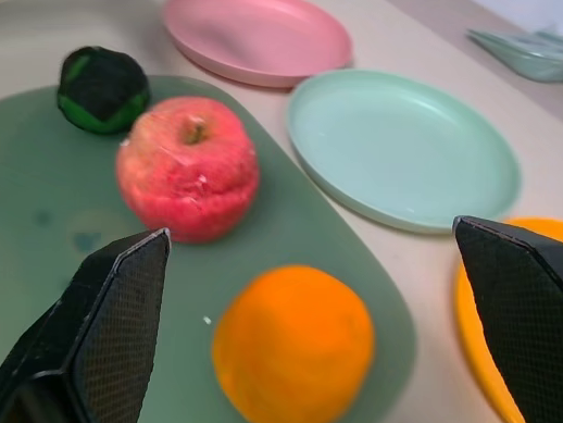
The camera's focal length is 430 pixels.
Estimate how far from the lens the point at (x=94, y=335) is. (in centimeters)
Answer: About 6.1 cm.
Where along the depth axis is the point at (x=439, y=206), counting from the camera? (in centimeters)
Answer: About 32.3 cm.
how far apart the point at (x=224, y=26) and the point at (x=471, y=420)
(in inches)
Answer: About 16.1 in.
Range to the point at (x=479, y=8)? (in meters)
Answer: About 0.705 m.
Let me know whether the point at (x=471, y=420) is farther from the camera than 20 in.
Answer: No.
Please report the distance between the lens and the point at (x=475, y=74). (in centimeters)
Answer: About 52.2 cm.
